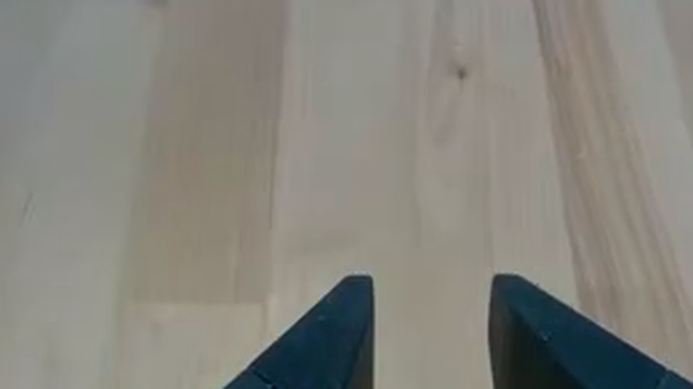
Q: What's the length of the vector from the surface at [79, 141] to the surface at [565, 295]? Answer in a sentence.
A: In the real scene, the surface at [79, 141] and the surface at [565, 295] are separated by 172mm, point to point.
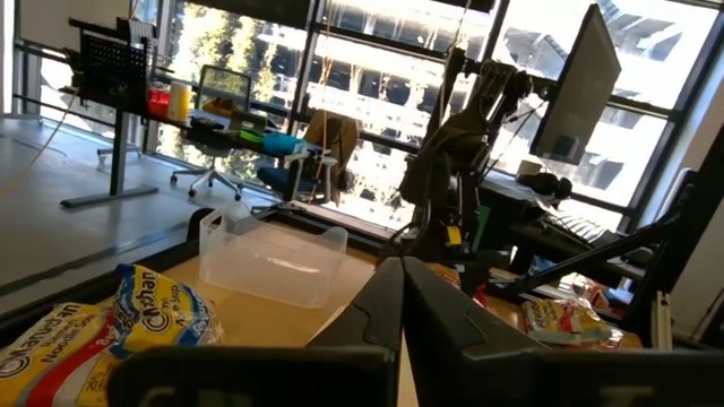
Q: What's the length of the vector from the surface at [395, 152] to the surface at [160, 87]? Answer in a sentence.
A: In the real scene, the surface at [395, 152] and the surface at [160, 87] are separated by 1911mm, point to point.
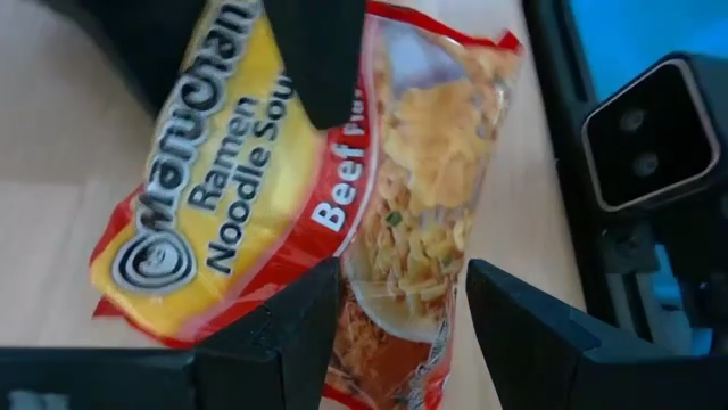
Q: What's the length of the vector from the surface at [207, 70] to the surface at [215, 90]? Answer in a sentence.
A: In the real scene, the surface at [207, 70] and the surface at [215, 90] are separated by 6mm, point to point.
